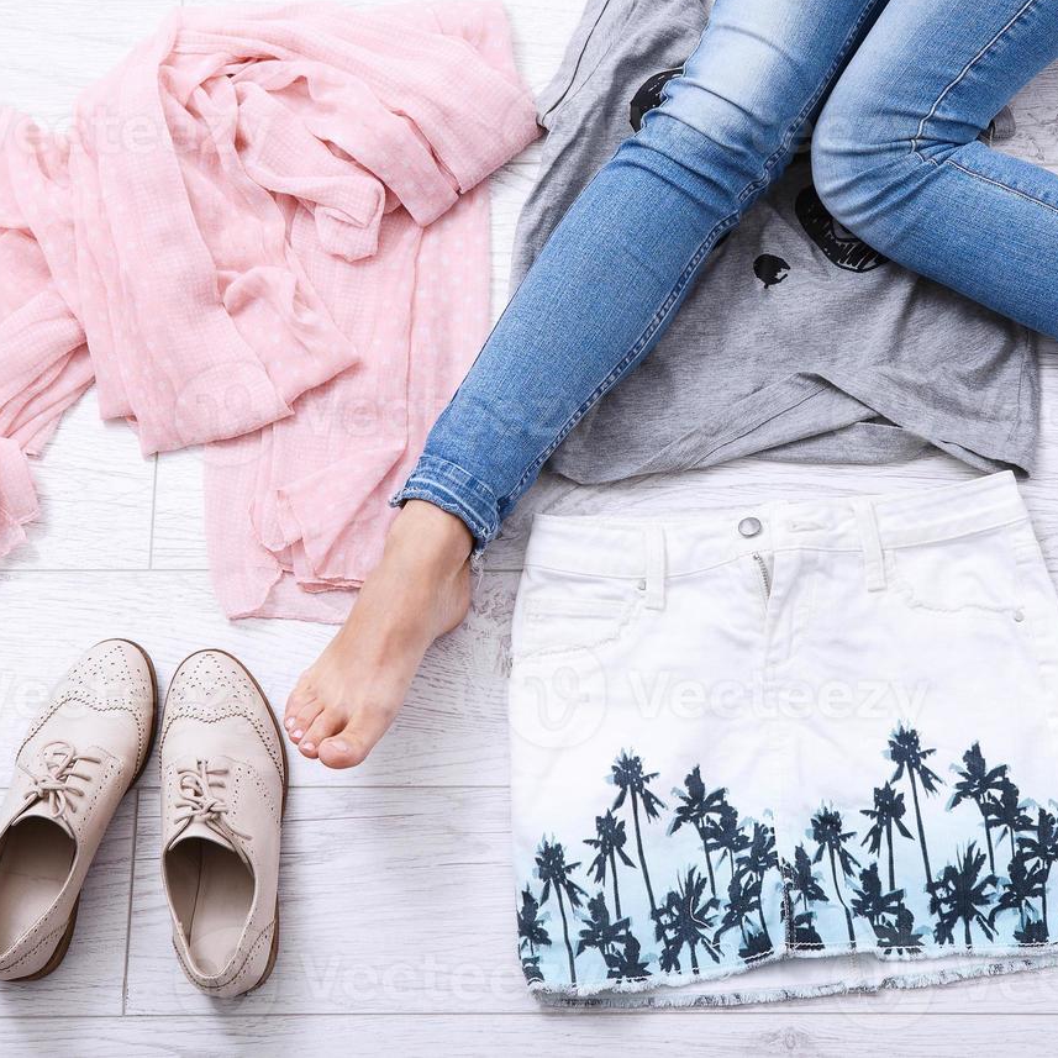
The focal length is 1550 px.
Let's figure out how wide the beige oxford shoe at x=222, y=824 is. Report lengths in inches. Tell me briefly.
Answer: I'd say 3.4 inches.
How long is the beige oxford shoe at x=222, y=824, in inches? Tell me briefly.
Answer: It's 9.9 inches long.
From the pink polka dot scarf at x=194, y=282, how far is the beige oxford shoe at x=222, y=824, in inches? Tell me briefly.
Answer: Roughly 16.0 inches in a straight line.
